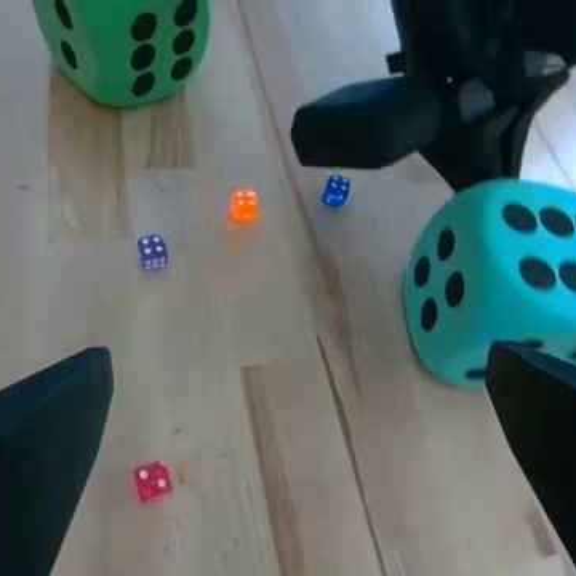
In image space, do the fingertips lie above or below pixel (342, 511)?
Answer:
above
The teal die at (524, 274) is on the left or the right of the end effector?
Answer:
right
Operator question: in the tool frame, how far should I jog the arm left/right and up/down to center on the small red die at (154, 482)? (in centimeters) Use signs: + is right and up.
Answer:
-6, -9
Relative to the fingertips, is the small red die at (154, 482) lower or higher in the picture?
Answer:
lower
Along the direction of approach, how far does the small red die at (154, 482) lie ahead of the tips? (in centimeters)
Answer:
8
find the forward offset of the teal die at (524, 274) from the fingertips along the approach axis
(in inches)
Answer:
4
